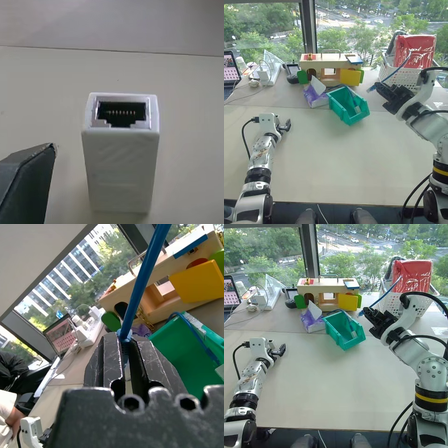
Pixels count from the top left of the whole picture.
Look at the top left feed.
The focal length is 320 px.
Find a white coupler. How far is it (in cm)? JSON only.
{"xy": [120, 149], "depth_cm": 8.9}
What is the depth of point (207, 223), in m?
0.10
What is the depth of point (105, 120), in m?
0.09
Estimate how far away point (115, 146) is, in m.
0.09
